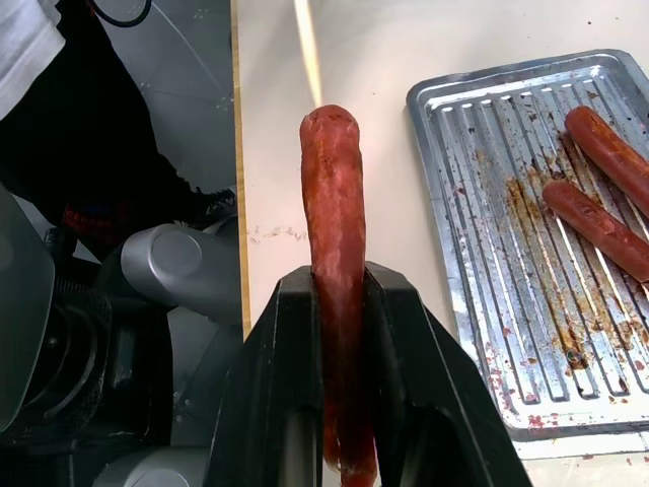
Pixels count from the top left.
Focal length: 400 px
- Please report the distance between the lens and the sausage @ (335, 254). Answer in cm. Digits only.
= 8.6
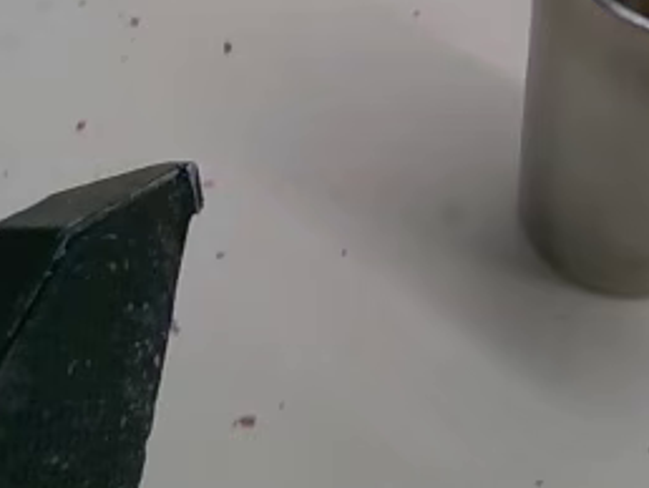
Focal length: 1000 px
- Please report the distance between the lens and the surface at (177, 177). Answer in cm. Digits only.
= 10.3
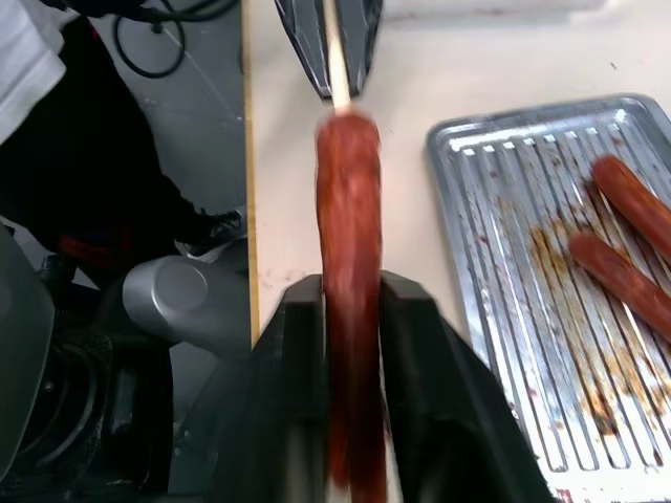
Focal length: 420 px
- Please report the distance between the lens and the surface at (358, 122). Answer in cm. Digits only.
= 10.1
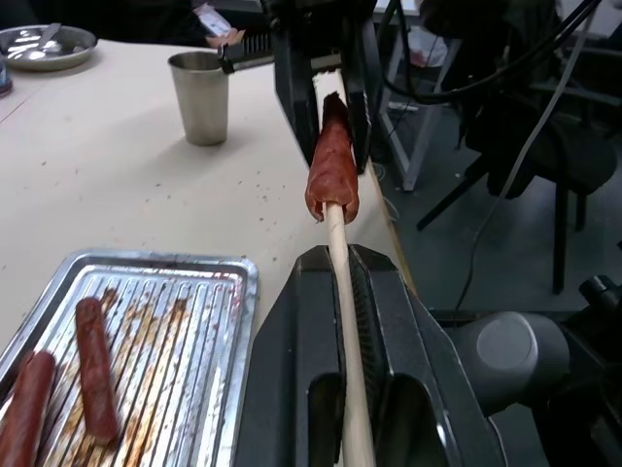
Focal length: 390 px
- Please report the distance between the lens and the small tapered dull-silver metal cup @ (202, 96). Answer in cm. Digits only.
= 39.6
